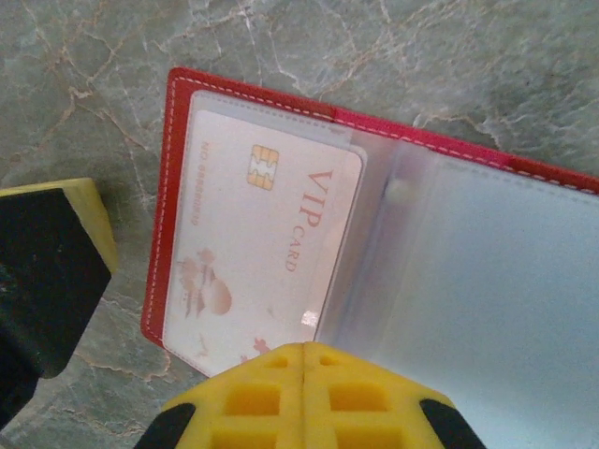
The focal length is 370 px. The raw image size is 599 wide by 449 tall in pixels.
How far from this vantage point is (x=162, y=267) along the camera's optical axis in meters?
0.141

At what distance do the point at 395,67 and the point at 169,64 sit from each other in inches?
2.95

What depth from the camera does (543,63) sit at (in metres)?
0.077

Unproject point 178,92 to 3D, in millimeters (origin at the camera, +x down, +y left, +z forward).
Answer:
(-43, 41, 121)

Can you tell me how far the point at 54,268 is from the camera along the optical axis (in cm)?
10.9

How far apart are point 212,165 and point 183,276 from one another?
0.147ft

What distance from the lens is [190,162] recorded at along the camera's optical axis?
0.406 feet

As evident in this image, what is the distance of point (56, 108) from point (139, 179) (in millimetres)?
53

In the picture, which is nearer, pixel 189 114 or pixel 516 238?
pixel 516 238

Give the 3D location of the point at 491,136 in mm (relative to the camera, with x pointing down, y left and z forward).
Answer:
(-20, -44, 84)

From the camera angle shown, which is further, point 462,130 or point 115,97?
point 115,97

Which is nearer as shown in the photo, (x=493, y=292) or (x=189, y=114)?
(x=493, y=292)

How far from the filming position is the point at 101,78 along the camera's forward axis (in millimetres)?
137

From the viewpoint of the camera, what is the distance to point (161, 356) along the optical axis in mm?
159

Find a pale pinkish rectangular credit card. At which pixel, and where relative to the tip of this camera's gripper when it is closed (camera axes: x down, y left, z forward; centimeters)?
[254, 243], offset (-2.8, 1.6, 2.4)

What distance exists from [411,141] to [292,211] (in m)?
0.039

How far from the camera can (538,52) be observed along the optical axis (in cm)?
7.7

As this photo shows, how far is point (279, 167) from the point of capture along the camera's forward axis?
0.108 metres
